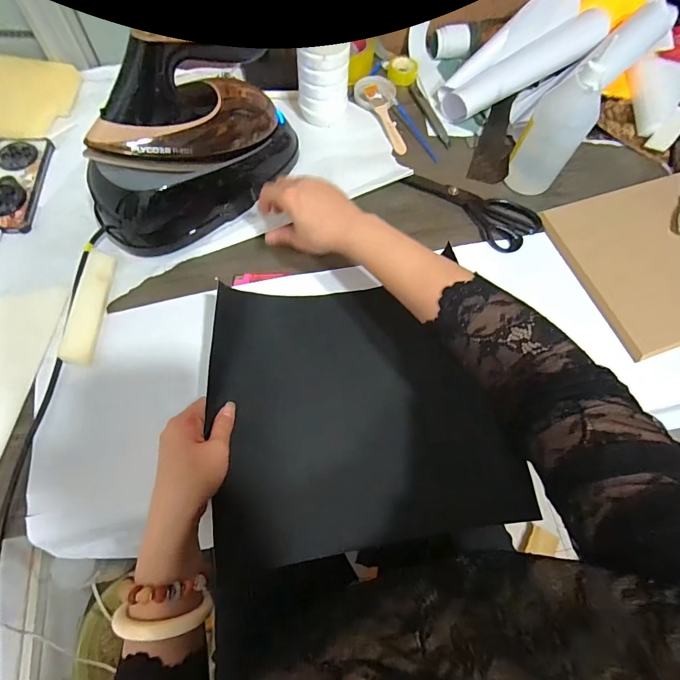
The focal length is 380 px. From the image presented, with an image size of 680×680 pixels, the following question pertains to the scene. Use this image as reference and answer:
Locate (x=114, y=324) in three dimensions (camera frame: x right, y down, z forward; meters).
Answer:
(-0.275, -0.019, 0.462)

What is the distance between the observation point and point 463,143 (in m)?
0.630

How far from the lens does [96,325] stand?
0.458 metres

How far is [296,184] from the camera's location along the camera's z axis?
43.6cm

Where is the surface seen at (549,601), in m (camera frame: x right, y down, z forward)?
(0.123, 0.154, 0.226)

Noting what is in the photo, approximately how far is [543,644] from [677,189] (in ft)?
2.276

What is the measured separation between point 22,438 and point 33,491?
5.9 cm

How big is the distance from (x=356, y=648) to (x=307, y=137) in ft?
2.140

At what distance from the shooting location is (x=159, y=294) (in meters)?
0.488

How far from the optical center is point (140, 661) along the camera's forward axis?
0.982ft

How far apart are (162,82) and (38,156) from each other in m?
0.283

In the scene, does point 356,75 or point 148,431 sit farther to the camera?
point 356,75

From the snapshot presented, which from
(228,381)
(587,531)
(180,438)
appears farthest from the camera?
(228,381)

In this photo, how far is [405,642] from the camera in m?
0.252

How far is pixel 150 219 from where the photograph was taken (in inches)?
19.35

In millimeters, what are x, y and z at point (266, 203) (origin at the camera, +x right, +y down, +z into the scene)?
(-88, -164, 459)

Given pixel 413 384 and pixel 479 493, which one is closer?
pixel 479 493

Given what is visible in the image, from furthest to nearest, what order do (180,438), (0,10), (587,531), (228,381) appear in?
(0,10)
(228,381)
(180,438)
(587,531)

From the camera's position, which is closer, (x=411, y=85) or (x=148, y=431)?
(x=148, y=431)

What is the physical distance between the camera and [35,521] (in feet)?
1.269

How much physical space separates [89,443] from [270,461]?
0.205m

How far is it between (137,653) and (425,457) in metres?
0.307

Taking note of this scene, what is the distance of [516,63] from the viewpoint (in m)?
0.623
